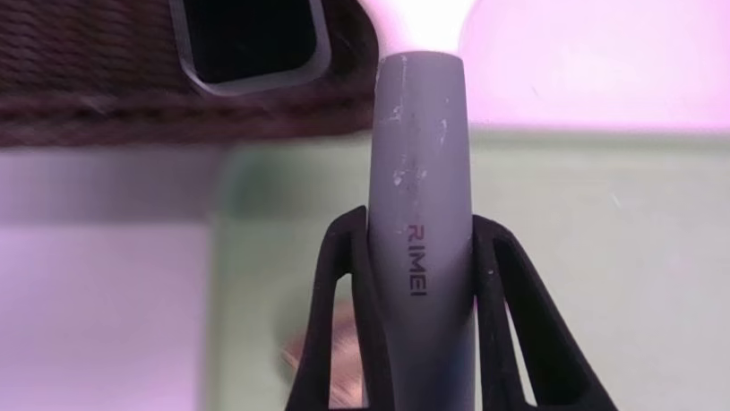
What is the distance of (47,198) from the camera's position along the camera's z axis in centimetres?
27.7

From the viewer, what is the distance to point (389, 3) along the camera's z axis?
11.9cm

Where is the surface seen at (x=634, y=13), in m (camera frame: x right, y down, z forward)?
(0.139, -0.099, 0.302)

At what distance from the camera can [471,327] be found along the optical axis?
115 mm

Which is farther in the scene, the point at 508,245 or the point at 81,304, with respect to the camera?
the point at 81,304

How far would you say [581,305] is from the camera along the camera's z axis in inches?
10.34

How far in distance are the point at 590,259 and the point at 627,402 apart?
0.07 m

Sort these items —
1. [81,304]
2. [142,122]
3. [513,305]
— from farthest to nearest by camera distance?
[81,304] → [142,122] → [513,305]

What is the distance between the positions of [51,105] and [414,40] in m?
0.20

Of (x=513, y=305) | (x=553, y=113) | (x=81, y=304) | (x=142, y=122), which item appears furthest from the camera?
(x=553, y=113)

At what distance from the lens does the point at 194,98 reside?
0.24m

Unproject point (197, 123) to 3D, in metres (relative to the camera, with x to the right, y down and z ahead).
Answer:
(-0.067, -0.033, 0.237)

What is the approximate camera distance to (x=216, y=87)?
0.24 m

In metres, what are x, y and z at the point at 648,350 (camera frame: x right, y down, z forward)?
(0.130, 0.067, 0.258)

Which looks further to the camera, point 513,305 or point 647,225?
point 647,225

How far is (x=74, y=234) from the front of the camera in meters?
0.27

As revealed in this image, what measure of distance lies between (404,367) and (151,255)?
0.19 meters

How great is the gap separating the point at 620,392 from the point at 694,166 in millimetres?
114

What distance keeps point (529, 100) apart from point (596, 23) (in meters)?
0.06

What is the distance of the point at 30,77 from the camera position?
11.02 inches

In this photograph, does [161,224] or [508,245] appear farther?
[161,224]

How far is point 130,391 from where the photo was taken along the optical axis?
0.26 meters

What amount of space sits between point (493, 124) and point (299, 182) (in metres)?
0.10
